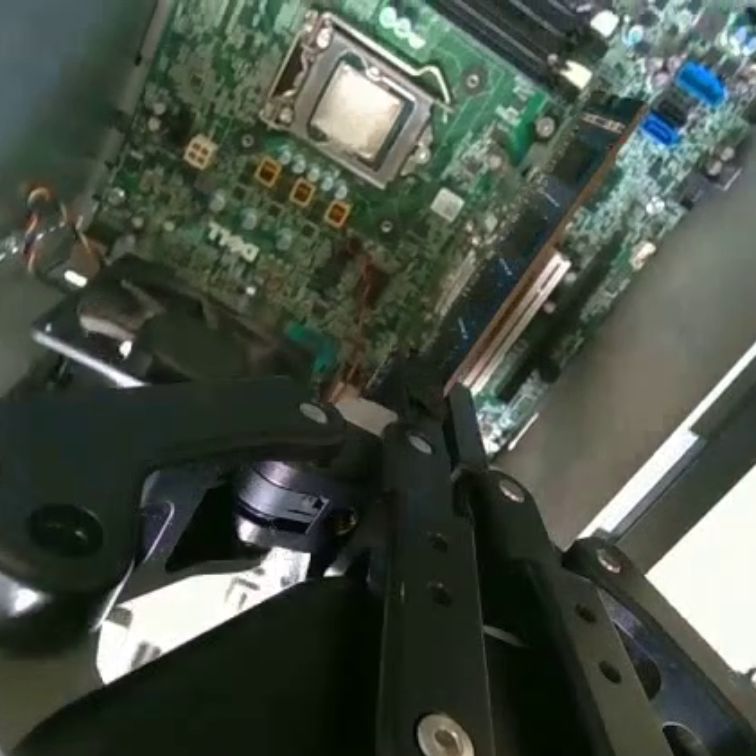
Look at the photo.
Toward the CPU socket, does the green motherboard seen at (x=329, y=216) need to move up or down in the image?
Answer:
up
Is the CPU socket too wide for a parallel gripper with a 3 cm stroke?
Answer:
yes
